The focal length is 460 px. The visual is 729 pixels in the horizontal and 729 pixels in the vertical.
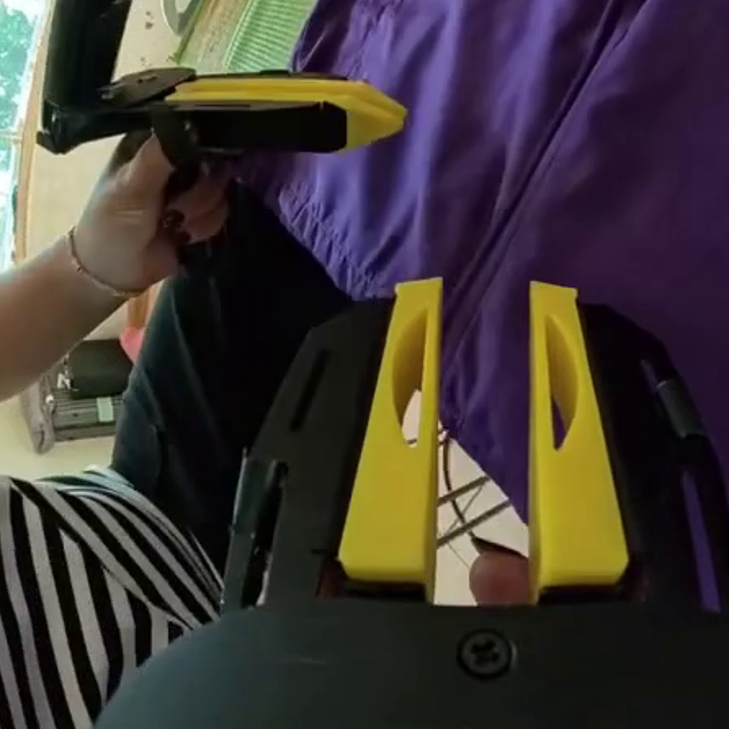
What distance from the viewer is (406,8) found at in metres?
0.276

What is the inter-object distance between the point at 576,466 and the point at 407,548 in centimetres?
3.1

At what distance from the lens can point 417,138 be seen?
10.46 inches

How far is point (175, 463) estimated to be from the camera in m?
0.396

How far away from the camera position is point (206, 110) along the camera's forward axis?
0.176m

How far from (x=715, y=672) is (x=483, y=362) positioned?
0.194m

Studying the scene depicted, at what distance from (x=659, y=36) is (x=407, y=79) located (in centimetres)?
18.0

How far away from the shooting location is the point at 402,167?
0.278 m

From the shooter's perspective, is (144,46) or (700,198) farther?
(144,46)

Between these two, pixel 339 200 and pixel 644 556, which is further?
pixel 339 200

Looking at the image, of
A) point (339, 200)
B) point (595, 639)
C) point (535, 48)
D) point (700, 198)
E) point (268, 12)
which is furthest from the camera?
point (268, 12)

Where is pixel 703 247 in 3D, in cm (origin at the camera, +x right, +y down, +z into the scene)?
(13.0, -4.4, 14.0)

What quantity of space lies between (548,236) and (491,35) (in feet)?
0.455

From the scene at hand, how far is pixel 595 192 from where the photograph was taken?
6.61 inches

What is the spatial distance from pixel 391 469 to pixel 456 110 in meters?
0.235

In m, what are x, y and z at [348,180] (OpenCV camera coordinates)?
(-0.015, -0.132, 0.319)

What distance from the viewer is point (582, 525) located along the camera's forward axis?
63 mm

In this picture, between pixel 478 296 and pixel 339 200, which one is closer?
pixel 478 296

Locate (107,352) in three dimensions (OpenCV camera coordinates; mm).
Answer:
(-1970, -42, 3305)

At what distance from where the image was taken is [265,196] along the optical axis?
0.415 meters

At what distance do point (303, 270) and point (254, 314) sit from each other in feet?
0.188

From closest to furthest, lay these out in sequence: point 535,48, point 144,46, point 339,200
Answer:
point 535,48
point 339,200
point 144,46

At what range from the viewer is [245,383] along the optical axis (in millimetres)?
400
